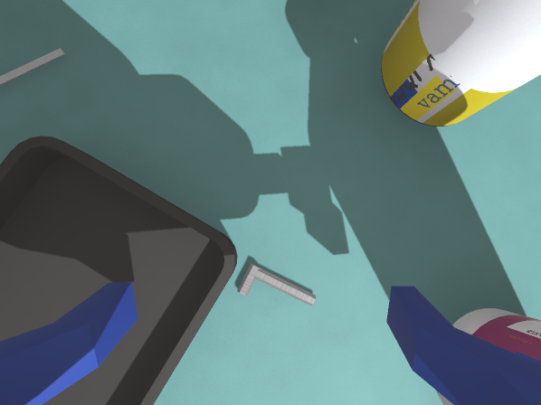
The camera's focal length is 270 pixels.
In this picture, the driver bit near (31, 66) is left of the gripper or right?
Left, no doubt.

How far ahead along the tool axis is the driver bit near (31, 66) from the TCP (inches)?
Close to 2.1 in.

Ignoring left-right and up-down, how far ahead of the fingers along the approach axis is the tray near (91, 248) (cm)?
About 2.3 cm.

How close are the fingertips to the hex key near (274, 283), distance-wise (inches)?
Around 1.0 in to the hex key near (274, 283).

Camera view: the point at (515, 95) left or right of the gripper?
I'd say right.

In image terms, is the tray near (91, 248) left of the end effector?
Yes

